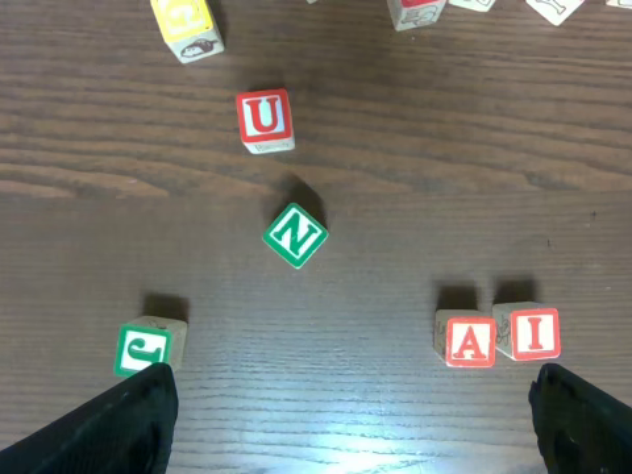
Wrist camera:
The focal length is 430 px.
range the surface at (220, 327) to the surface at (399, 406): 13.0 cm
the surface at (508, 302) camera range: 28.1 cm
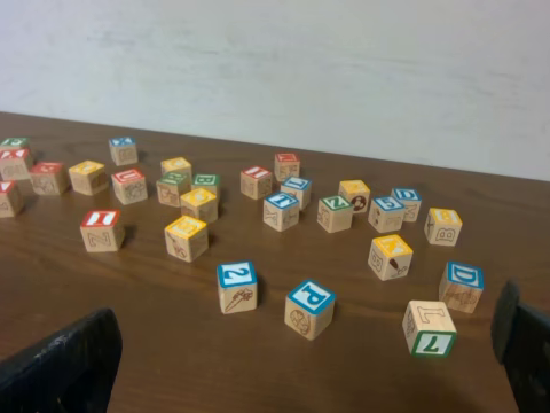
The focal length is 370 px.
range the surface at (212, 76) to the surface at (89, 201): 27.1 cm
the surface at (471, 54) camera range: 49.7 cm
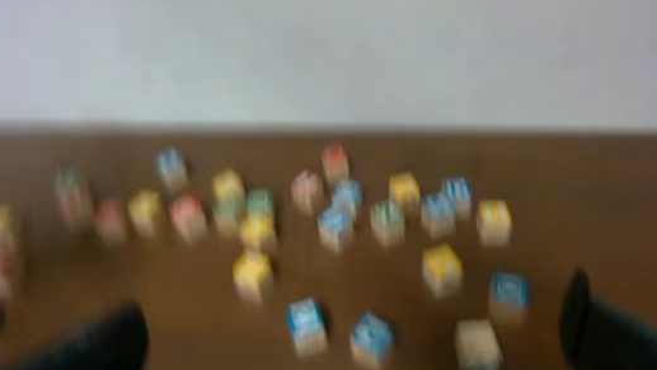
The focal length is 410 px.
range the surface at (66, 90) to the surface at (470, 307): 69.9 cm
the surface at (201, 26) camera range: 58.3 cm
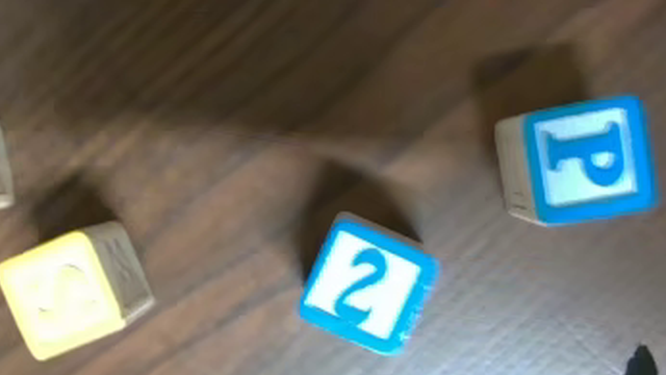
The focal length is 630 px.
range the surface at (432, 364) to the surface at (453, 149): 6.9 cm
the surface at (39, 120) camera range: 20.1 cm
